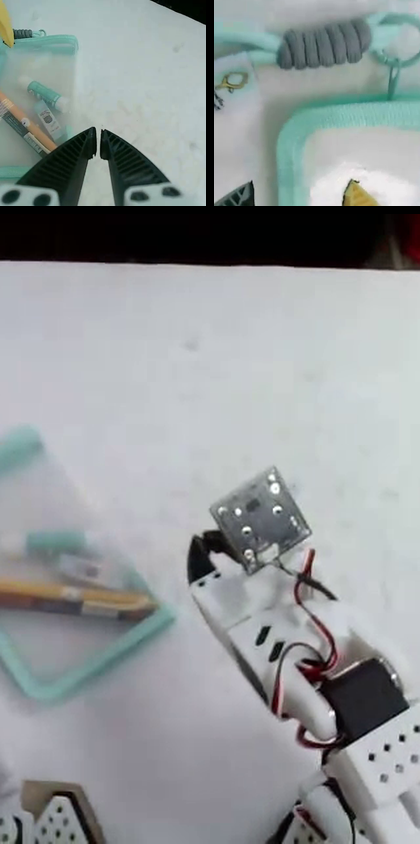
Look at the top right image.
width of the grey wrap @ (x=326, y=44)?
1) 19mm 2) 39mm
1)
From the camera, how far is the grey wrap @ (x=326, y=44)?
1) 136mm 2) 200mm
1)
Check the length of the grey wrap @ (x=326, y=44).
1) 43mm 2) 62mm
1)
